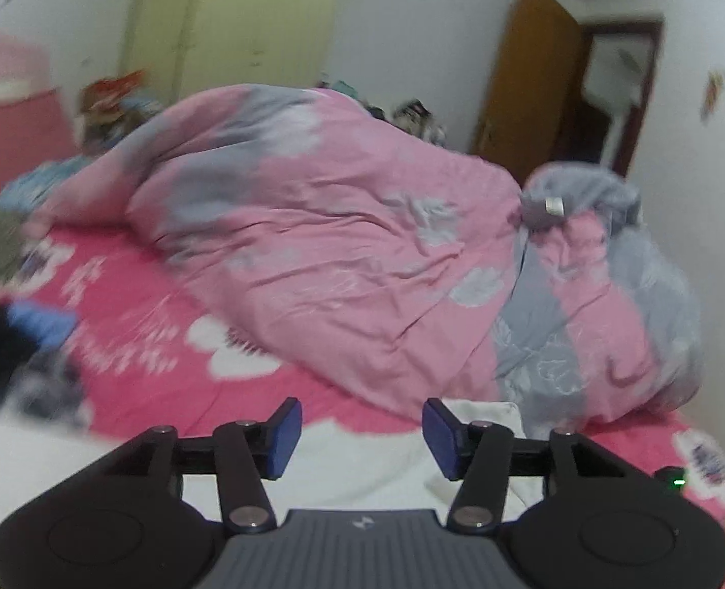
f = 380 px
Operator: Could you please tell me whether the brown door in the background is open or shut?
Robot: Open
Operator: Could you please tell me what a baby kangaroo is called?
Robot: A joey
Operator: Give me the range from the camera to the duvet near (349,255). Answer in centimetres. Number only.
Robot: 60.2
Operator: What distance is there between the white garment near (369,458) and the duvet near (349,255) in centimetres? Number only.
Robot: 31.9
Operator: closer one? the spot at (524,121) / the white garment near (369,458)
Robot: white garment near (369,458)
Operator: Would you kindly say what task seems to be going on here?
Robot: Handling or folding white cloth
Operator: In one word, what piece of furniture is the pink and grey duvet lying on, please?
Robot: Bed
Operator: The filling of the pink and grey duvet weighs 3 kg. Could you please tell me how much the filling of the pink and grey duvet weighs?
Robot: 3 kg
Operator: Check whether the distance from the camera to the spot at (593,460) is below 3.4 cm.
Robot: no
